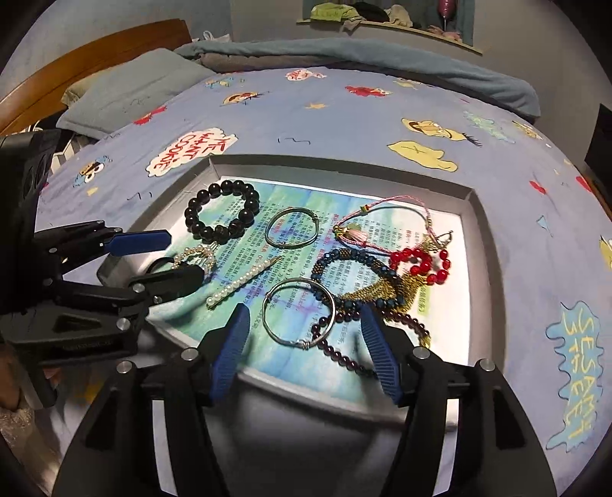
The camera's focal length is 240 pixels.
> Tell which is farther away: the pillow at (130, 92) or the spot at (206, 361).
Farther: the pillow at (130, 92)
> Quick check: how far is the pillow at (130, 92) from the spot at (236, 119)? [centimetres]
About 63.6 centimetres apart.
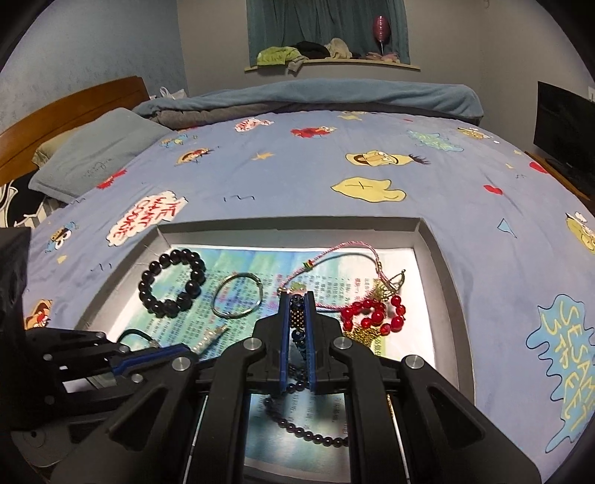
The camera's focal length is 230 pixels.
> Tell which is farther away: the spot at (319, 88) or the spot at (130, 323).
Farther: the spot at (319, 88)
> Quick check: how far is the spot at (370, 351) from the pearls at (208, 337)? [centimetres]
About 12.9 centimetres apart.
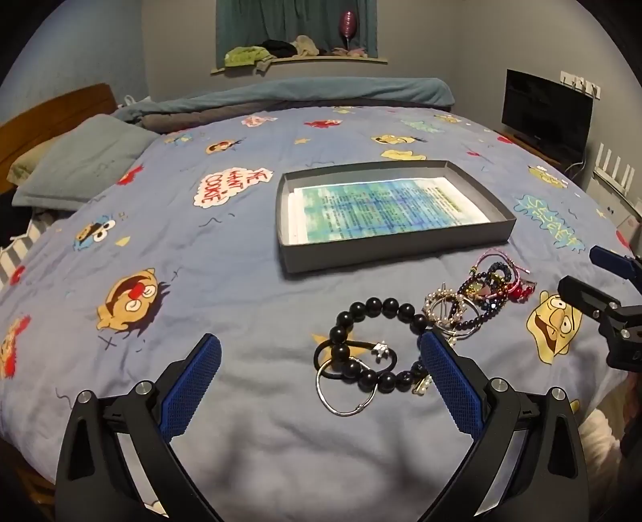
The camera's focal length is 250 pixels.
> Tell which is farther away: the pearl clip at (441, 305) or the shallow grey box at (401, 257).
Farther: the shallow grey box
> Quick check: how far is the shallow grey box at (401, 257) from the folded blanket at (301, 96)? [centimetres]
About 110.0 centimetres apart.
